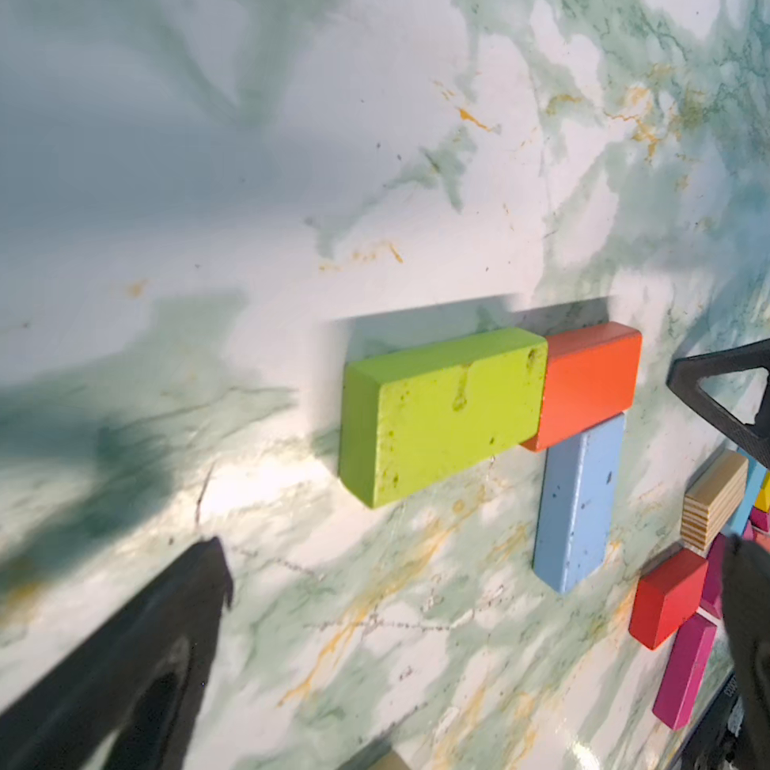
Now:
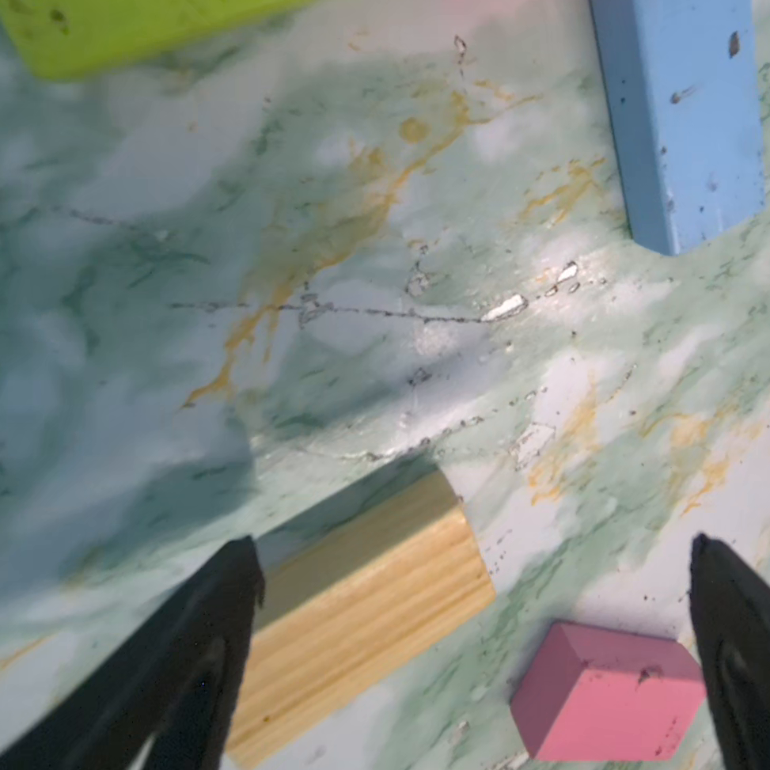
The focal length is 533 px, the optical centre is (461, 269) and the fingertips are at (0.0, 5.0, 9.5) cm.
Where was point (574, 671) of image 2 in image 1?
out of view
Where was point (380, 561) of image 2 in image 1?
out of view
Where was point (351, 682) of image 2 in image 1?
out of view
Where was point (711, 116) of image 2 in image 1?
[593, 513]
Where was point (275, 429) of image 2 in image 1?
[318, 721]
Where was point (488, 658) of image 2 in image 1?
out of view
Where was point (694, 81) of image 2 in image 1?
[593, 496]
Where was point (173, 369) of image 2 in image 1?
[284, 675]
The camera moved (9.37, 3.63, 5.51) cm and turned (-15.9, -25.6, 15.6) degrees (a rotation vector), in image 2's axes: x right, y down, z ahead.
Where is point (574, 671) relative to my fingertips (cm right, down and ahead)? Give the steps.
Match in image 1: out of view, so can't triangulate
Depth ≈ 14.5 cm
Right of the camera ≈ 3.0 cm
Down from the camera ≈ 10.3 cm
Offset = (right, down, depth) - fingertips = (3.0, 10.3, 14.5) - (0.0, 5.0, 9.5) = (3.0, 5.3, 5.0) cm
Would closing now pinch that exact spot? no
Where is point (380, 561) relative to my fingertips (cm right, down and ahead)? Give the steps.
Match in image 1: out of view, so can't triangulate
Depth ≈ 10.8 cm
Right of the camera ≈ -1.7 cm
Down from the camera ≈ 5.6 cm
Offset = (right, down, depth) - fingertips = (-1.7, 5.6, 10.8) - (0.0, 5.0, 9.5) = (-1.7, 0.6, 1.3) cm
Would closing now pinch that exact spot? maybe
